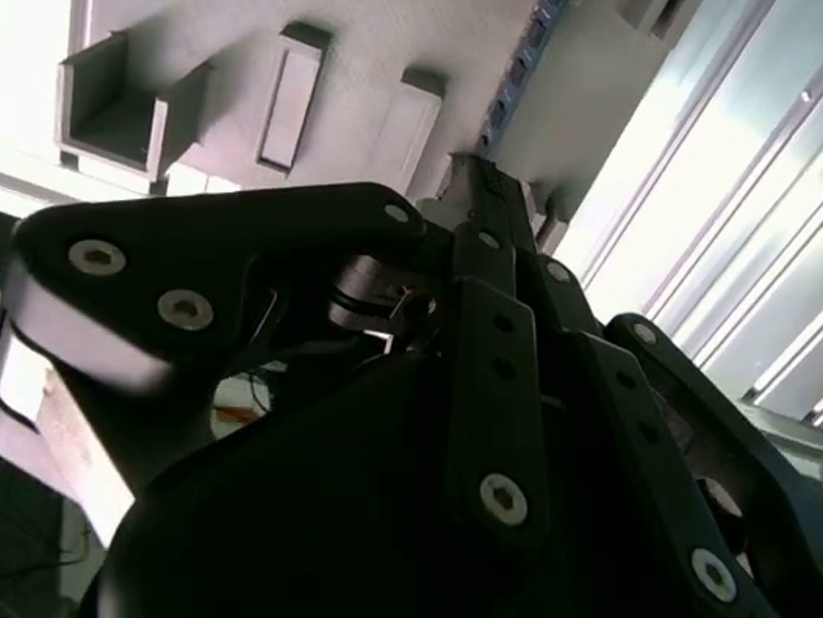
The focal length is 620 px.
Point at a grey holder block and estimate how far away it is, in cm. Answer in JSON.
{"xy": [116, 122], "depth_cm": 23.7}
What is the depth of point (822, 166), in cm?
26.0
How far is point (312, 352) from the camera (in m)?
0.106
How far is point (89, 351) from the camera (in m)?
0.071
